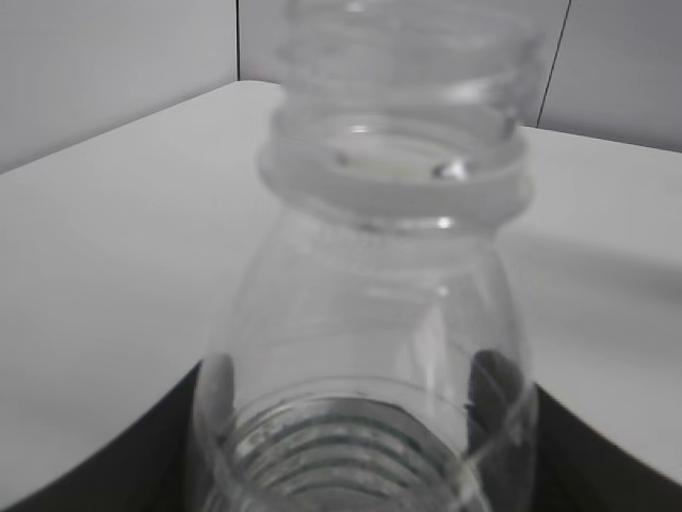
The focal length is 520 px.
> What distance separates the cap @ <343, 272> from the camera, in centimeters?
I can't spot any cap.
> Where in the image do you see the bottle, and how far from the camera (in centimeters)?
<374, 320>, 30.1 centimeters
